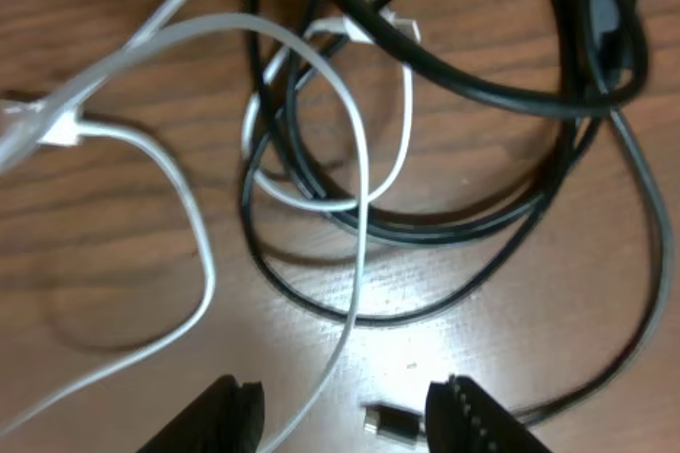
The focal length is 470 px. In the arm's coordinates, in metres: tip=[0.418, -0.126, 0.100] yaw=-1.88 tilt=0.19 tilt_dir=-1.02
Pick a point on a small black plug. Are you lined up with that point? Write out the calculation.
Small black plug: pixel (390, 423)
Spot straight below the gripper: (312, 239)
Error right in the picture ≈ 0.037 m
Error up in the picture ≈ -0.096 m
Picture right, in the arm's axes = (cos(yaw), sin(yaw)) = (cos(-1.88), sin(-1.88)) = (-0.304, -0.953)
Picture up, in the arm's axes = (-sin(yaw), cos(yaw)) = (0.953, -0.304)
Move = error right × picture right + error up × picture up = 0.037 × (-0.304, -0.953) + (-0.096) × (0.953, -0.304) = (-0.103, -0.006) m
Goal = tip + move = (0.418, -0.126) + (-0.103, -0.006) = (0.315, -0.132) m
Distance to move = √((-0.103)² + (-0.006)²) = 0.103 m
Lined up (within 0.02 m)? 0.103 ≥ 0.02, so no
